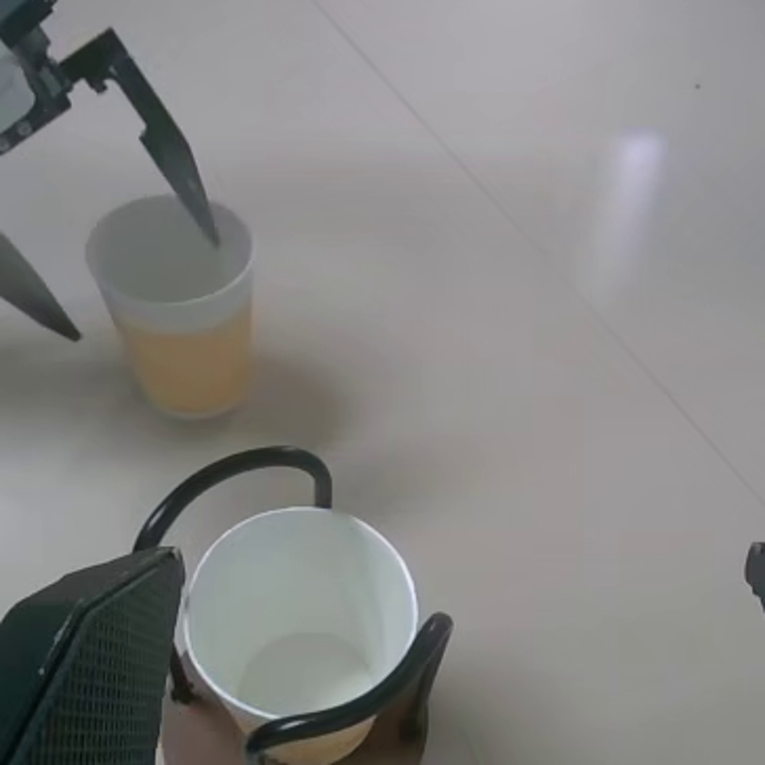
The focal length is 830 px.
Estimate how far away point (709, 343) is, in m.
0.45
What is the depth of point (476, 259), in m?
0.48
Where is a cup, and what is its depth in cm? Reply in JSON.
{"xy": [192, 333], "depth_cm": 35.3}
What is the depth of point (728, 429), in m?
0.42
